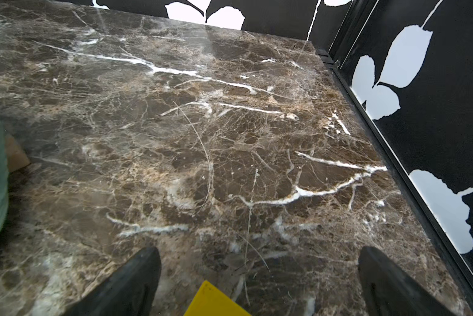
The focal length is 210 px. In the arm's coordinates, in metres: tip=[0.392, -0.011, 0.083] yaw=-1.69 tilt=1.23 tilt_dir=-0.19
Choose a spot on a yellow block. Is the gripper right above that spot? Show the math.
Yellow block: pixel (211, 303)
Spot straight below the gripper: (239, 286)
Error right in the image: about -0.018 m
Error up in the image: about -0.011 m
Image right, in the arm's axes = (cos(yaw), sin(yaw)) = (cos(-1.69), sin(-1.69)) = (-0.119, -0.993)
Image up, in the arm's axes = (-sin(yaw), cos(yaw)) = (0.993, -0.119)
Move = error right * image right + error up * image up = -0.018 * (-0.119, -0.993) + (-0.011) * (0.993, -0.119) = (-0.009, 0.019) m
New position = tip + move = (0.392, -0.011) + (-0.009, 0.019) = (0.383, 0.008) m
Length of the move = sqrt((-0.009)^2 + 0.019^2) = 0.021 m
Lined up (within 0.02 m)? 0.021 >= 0.02, so no
